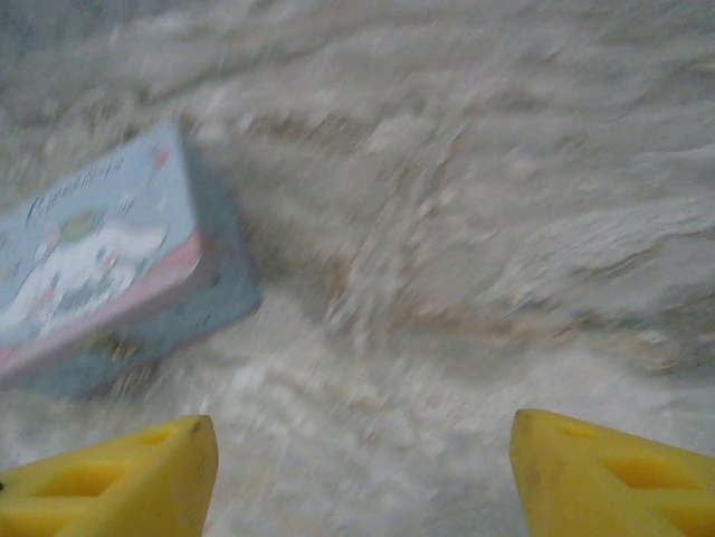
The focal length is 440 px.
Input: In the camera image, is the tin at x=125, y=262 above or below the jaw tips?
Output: The tin at x=125, y=262 appears above the jaw tips in the camera image.
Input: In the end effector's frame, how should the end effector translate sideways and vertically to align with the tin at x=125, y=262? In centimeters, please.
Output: The gripper should go 14.0 centimeters to the left and 3.5 centimeters down.
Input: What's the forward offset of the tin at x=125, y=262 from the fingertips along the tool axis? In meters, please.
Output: 0.167 meters.
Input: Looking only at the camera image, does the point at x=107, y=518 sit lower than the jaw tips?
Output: Yes.
